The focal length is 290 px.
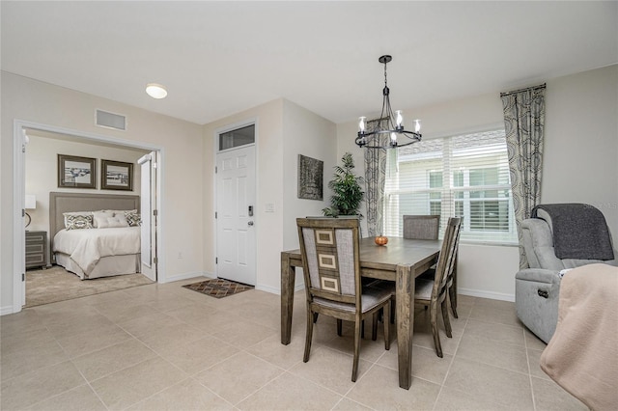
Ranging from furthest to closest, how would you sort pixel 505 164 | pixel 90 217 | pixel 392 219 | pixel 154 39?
pixel 90 217
pixel 392 219
pixel 505 164
pixel 154 39

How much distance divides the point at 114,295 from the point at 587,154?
226 inches

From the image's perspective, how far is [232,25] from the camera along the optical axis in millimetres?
2332

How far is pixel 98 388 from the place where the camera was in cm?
174

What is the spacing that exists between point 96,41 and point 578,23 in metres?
4.06

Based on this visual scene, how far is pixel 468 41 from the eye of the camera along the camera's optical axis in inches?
99.8

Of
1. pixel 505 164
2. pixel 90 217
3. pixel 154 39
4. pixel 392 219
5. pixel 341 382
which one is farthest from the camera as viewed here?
pixel 90 217

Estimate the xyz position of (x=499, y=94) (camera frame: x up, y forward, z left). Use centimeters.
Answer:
(138, 354, -236)

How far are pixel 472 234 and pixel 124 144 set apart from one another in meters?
4.88

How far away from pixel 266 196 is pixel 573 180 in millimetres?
3570

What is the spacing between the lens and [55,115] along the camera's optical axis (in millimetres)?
3350

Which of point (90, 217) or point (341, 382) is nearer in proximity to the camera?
point (341, 382)

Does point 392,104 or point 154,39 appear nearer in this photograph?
point 154,39

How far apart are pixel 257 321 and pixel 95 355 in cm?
127

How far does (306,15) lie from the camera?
7.29 ft

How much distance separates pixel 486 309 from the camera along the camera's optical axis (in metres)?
3.15

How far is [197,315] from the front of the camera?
2982 mm

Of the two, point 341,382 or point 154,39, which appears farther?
point 154,39

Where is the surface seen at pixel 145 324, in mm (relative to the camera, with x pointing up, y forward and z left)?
(-1132, 2721, 1553)

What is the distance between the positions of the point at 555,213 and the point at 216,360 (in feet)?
10.7

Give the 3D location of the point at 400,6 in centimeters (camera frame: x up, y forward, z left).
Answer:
(147, 212, -67)

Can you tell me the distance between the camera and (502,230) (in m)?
3.58

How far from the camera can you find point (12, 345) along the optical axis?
7.47 ft
